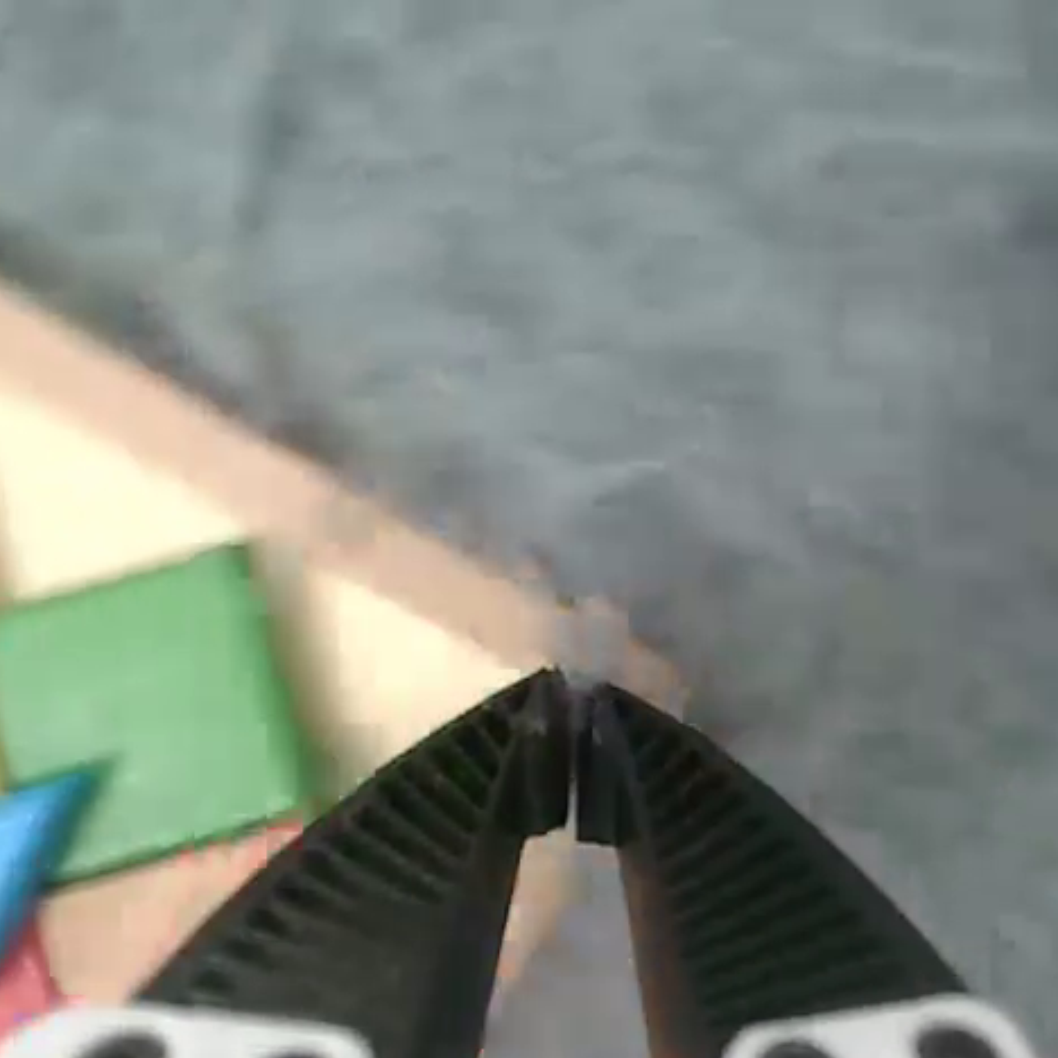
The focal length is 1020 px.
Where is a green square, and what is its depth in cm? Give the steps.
Position in the image: (143, 701)
Endpoints: (109, 582), (186, 847)
Apparent span = √((186 - 109)² + (847 - 582)²) = 276 px
Physical span ≈ 3.6 cm
Depth = focal length × physical span / apparent span = 1020 × 3.6 / 276 = 13.3 cm
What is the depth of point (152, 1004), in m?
0.078
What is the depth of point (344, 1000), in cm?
8.0
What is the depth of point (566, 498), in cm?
14.5
